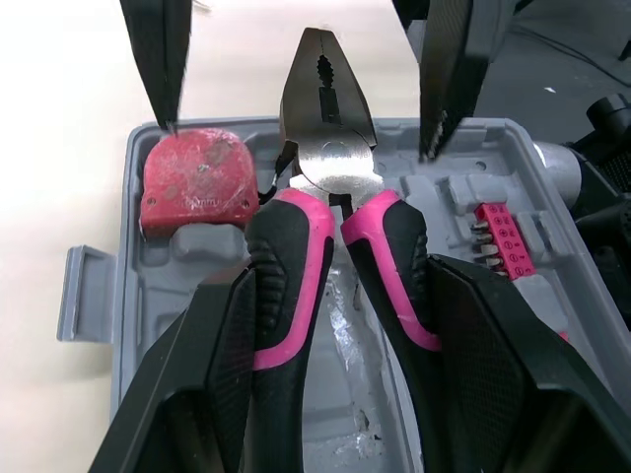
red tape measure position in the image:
[198, 188]
